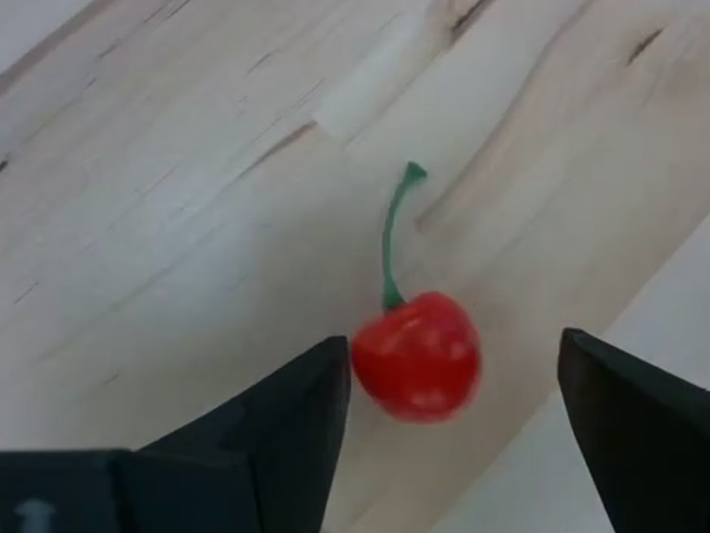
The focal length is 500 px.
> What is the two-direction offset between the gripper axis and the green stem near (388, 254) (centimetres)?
1.4 left, then 2.1 up
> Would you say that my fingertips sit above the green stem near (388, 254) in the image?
no
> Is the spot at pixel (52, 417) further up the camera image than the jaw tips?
no
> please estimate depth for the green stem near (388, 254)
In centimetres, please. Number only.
10.9
